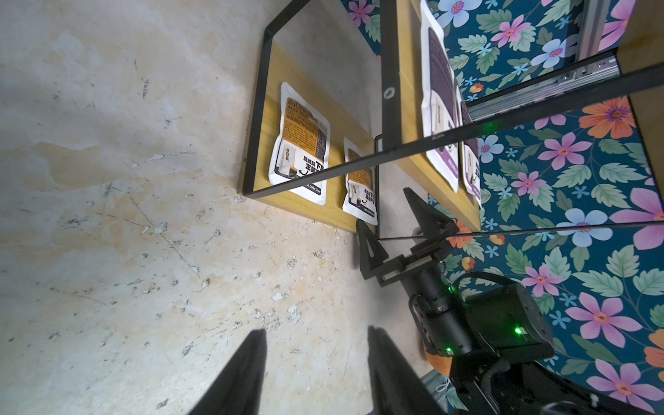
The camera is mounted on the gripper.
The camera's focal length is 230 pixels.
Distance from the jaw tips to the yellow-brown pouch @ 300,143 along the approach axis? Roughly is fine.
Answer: 24 centimetres
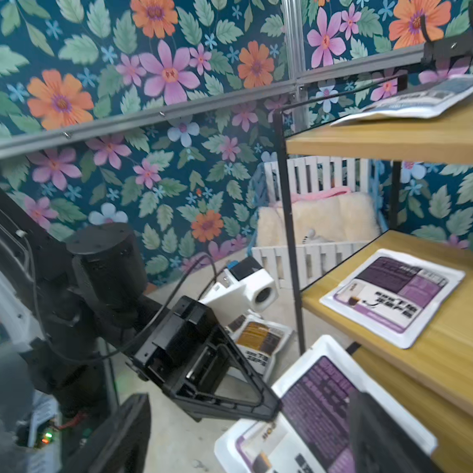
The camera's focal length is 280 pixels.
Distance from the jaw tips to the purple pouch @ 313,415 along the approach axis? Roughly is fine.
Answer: 7 centimetres
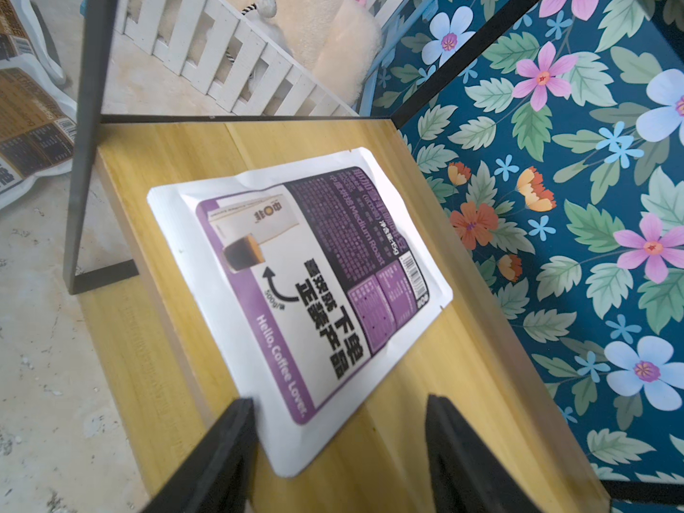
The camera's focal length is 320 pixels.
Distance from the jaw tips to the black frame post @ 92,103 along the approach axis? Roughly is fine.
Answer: 3 centimetres
